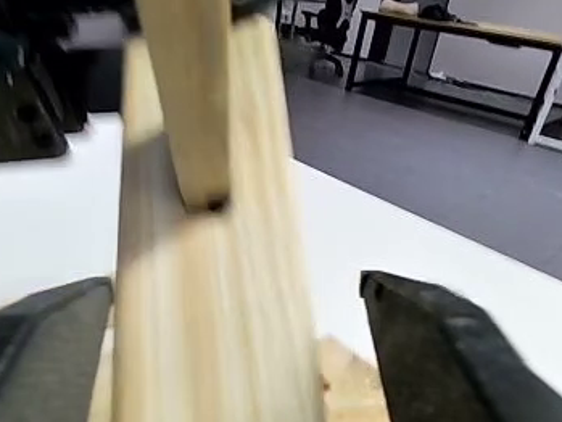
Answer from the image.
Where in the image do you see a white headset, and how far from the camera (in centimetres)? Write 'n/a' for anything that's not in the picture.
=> n/a
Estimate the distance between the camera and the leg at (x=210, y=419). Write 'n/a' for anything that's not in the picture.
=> The distance between the lens and the leg at (x=210, y=419) is 8.5 cm.
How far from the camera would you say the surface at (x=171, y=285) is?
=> Looking through the camera, the surface at (x=171, y=285) is about 9.8 cm away.
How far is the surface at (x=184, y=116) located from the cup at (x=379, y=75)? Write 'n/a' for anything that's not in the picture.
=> n/a
